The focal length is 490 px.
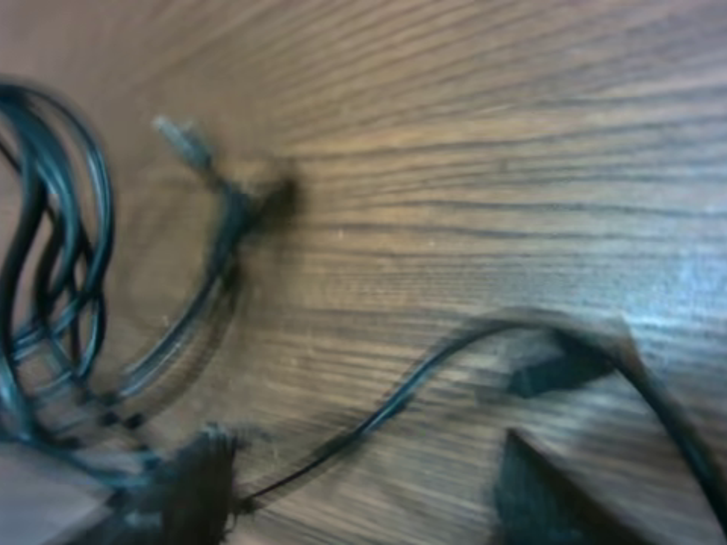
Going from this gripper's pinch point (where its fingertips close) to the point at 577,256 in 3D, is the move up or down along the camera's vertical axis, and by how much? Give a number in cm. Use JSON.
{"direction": "up", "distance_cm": 3.9}

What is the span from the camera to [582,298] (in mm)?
144

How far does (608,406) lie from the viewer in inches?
5.35

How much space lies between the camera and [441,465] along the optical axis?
0.159 metres

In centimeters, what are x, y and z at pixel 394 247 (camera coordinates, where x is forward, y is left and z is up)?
(18.4, -1.2, 0.9)

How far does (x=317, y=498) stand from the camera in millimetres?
183

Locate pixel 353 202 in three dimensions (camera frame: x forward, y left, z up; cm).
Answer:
(19.8, 0.4, 2.8)

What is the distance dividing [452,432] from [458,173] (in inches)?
3.50

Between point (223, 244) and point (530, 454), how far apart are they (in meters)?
0.190

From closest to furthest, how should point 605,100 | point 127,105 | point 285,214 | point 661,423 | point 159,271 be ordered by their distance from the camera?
point 661,423 < point 605,100 < point 285,214 < point 159,271 < point 127,105

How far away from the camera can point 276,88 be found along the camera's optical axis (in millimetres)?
237

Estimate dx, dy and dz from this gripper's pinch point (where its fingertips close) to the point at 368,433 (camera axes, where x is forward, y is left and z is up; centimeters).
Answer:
(8.1, 0.0, -2.3)

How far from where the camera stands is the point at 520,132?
164 millimetres

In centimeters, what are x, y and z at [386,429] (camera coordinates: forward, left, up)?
(17.3, -0.8, -5.5)

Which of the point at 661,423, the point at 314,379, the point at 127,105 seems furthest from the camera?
the point at 127,105

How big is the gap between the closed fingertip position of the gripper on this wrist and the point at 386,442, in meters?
0.081

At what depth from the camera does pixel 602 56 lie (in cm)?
15.3

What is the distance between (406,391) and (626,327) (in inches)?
2.87

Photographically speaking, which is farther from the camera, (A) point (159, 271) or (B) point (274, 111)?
(A) point (159, 271)

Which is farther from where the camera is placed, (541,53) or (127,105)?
(127,105)

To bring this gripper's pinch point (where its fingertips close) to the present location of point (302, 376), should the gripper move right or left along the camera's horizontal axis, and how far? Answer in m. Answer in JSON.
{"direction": "left", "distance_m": 0.026}

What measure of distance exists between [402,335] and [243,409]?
0.274ft

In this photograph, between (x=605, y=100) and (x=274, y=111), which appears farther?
(x=274, y=111)

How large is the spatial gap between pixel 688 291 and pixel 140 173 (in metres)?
0.279

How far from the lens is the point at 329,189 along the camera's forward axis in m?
0.207

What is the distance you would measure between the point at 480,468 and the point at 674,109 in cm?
12.2

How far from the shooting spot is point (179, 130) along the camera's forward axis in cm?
27.6
